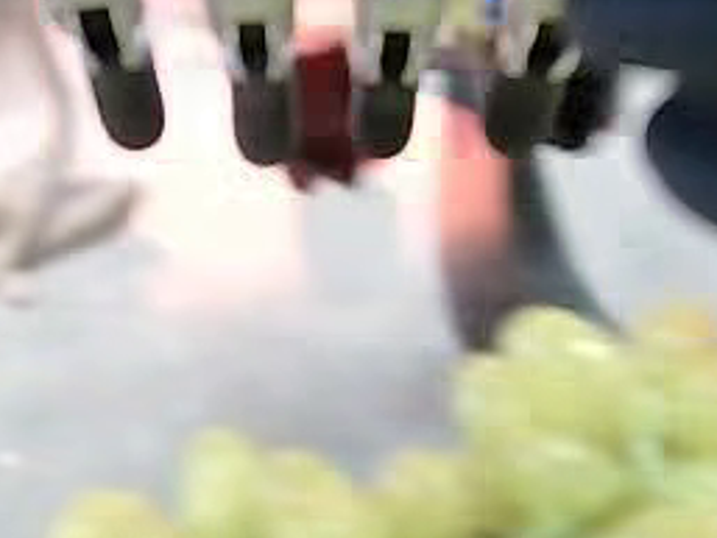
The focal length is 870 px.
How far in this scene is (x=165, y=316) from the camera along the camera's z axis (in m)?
0.349

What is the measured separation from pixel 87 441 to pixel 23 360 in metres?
0.066

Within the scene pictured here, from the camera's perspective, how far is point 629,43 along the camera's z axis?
0.064 m

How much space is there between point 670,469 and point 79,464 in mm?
192

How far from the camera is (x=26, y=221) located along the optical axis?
0.408 m

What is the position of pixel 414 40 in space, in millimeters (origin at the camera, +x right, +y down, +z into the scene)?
(9, -38, 152)

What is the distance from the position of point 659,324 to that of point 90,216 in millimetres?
306

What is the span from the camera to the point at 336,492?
172mm

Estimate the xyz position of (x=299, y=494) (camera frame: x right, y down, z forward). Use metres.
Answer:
(-0.012, 0.046, 0.172)

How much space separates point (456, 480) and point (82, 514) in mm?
83

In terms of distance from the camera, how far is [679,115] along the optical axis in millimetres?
63

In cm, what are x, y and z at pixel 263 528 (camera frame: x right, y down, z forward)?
(-1.9, 5.3, 17.3)

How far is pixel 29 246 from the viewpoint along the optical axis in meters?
0.406

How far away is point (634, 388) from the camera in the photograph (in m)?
0.173

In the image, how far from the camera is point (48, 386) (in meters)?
0.322

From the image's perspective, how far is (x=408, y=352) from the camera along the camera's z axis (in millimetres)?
301
